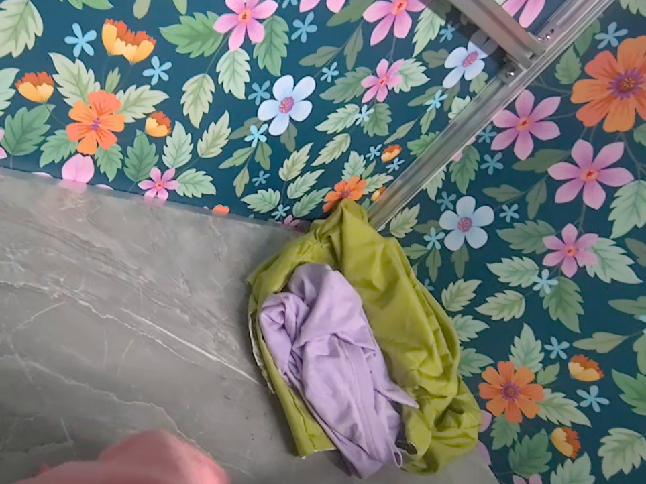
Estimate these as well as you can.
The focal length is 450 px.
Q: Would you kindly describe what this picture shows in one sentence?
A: A crumpled lilac cloth lies on a crumpled olive-green one on a grey marble-look surface, beside a dark teal floral background with a metal bar across it and a blurry pink shape at the bottom edge.
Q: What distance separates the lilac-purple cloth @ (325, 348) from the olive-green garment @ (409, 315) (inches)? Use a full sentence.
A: The direct distance between the lilac-purple cloth @ (325, 348) and the olive-green garment @ (409, 315) works out to 5.2 inches.
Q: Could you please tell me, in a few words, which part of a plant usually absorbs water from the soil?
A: The roots
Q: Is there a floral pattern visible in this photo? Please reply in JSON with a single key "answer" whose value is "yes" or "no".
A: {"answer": "yes"}
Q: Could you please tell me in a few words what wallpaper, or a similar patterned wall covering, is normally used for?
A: Decorating walls
